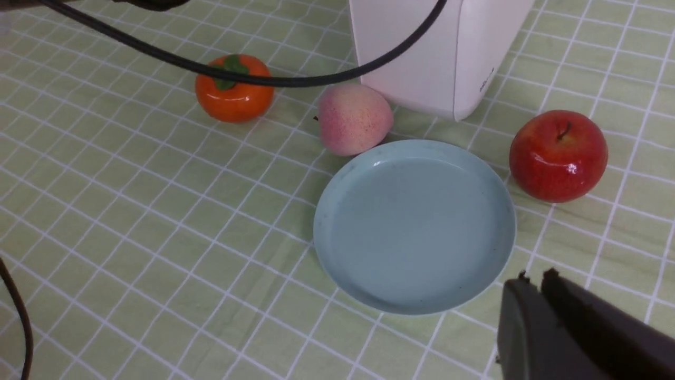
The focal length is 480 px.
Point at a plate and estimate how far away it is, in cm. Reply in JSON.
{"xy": [415, 215], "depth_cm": 46.7}
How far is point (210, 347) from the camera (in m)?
0.44
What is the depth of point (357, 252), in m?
0.46
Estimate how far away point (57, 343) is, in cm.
47.3
